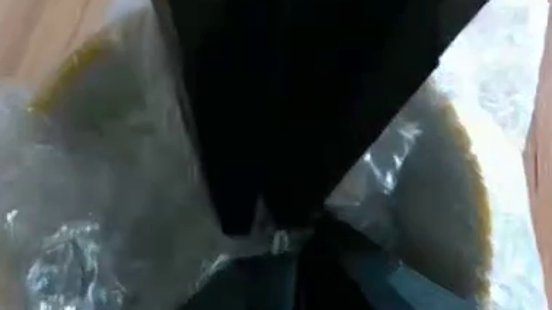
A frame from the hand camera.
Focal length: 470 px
Q: I want to know how far the point at column 19, row 66 is from the point at column 345, row 265.
[A] 135 mm
[B] 91 mm
[C] 200 mm
A: [A]
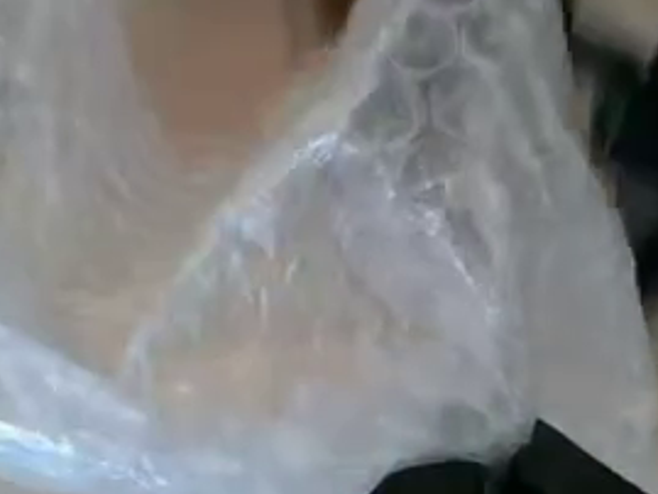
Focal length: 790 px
Q: I want to know how far the point at column 233, row 118 is from the point at column 551, row 492.
[A] 83 mm
[B] 151 mm
[C] 45 mm
[D] 276 mm
A: [D]
